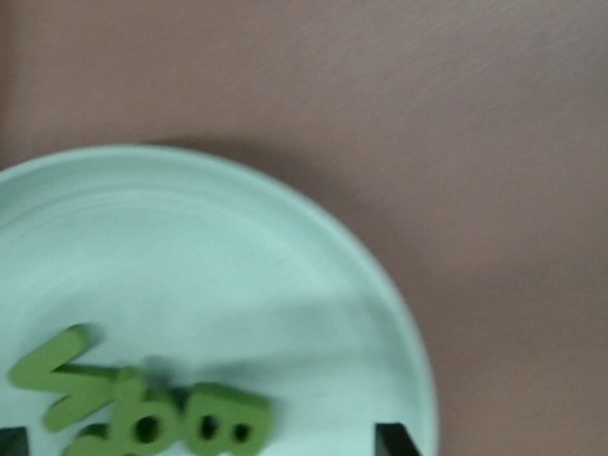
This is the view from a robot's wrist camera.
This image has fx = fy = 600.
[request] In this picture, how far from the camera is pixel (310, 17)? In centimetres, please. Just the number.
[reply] 19.7
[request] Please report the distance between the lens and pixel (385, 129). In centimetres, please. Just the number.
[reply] 20.6
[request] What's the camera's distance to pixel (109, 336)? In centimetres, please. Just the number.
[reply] 20.6
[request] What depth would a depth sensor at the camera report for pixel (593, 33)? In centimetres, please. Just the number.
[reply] 20.6
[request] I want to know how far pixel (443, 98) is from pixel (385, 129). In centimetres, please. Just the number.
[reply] 2.2
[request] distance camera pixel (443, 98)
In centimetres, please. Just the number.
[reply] 20.6
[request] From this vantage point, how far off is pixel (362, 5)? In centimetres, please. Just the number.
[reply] 19.7
